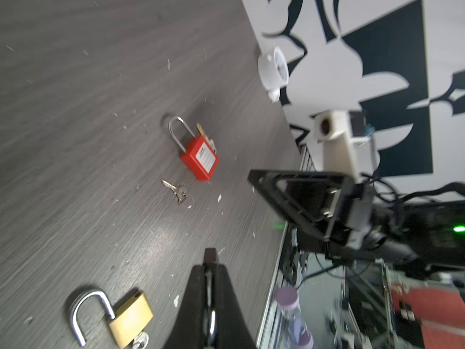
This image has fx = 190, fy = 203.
With only rightward moves allowed in the camera's view, which of the shackle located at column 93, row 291 or the small key located at column 180, row 192 should be moved to close the gap between them?
=> the shackle
If the small key located at column 180, row 192 is tapped gently on its right side as the camera sees it, so it shifts a bit, are the shackle and the small key located at column 180, row 192 further apart or closer together afterwards?
=> closer together
If a depth cutoff kept only the closer of the shackle and the red padlock, would the shackle be cut out?
=> no
Suppose you skip the red padlock except when it is farther from the camera than the shackle. Do you skip the red padlock?
=> no
